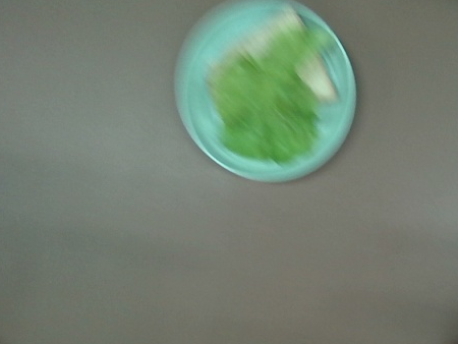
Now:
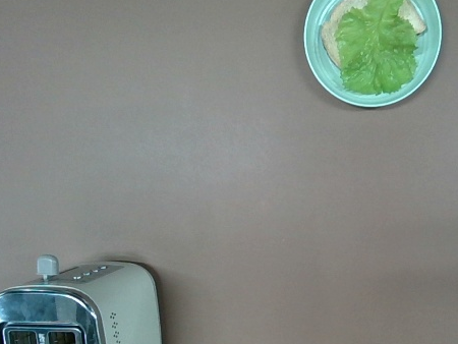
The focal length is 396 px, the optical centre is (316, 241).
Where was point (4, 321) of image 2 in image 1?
out of view
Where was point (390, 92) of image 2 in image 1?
[279, 161]
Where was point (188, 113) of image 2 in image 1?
[26, 132]
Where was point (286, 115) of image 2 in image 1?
[149, 162]
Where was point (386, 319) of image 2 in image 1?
out of view
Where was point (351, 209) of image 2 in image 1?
[211, 293]
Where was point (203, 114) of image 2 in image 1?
[45, 138]
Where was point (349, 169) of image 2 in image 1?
[216, 245]
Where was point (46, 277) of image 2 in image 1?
out of view
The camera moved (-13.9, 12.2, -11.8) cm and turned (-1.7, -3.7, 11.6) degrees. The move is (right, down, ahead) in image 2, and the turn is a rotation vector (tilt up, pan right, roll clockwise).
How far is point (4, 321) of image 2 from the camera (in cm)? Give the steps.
In image 1: out of view, so can't triangulate
Depth by eye ≈ 48.6 cm
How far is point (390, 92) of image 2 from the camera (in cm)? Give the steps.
In image 1: (279, 161)
Lens distortion: small
Without the rotation = (279, 161) rotated by (1.7, 3.7, -11.6) degrees = (288, 156)
Parallax in x = 288 − 390 = -102 px
Pixels from centre = 288 − 316 = -28 px
Depth = (focal length × move right − pixels from centre × move ahead) / parallax = (396 × (-13.9) − (-28) × (-11.8)) / (-102) = (-5504.4 − 330.4) / (-102) = -5834.8 / (-102) = 57.2 cm
